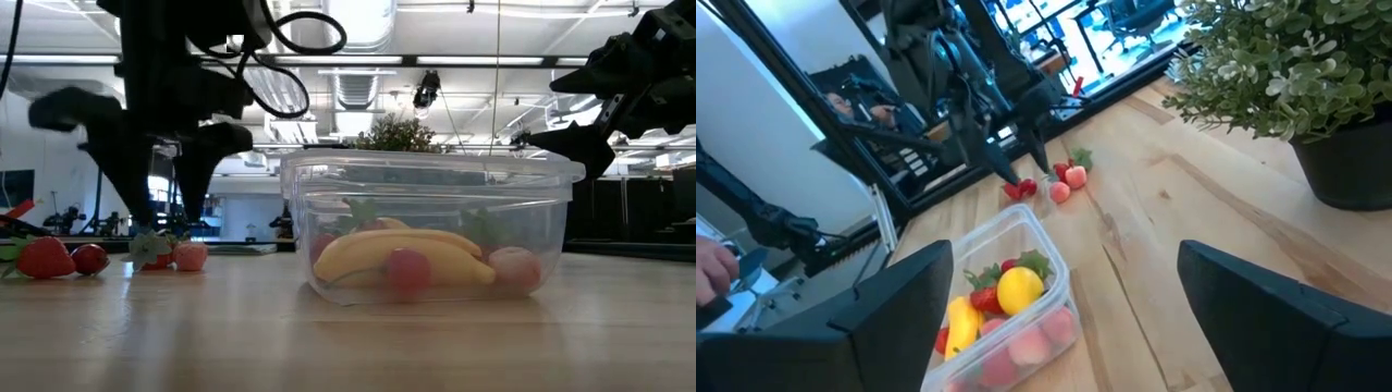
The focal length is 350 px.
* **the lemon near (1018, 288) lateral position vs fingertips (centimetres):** 3.3 to the left
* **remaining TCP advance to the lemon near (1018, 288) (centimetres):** 17.2
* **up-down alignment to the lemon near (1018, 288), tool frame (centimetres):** 13.4 down
